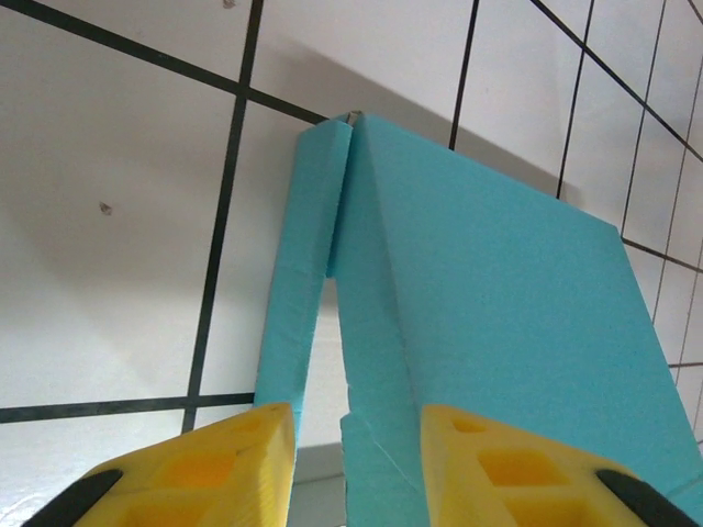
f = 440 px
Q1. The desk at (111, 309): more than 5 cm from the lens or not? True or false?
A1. True

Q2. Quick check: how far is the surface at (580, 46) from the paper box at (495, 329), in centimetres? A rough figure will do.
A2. About 20 cm

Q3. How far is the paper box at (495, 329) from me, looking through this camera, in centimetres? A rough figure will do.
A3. About 16 cm

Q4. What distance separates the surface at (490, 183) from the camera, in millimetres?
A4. About 181 mm

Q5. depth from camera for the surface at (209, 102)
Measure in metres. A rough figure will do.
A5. About 0.13 m

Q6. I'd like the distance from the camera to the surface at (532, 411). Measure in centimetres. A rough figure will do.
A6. About 16 cm

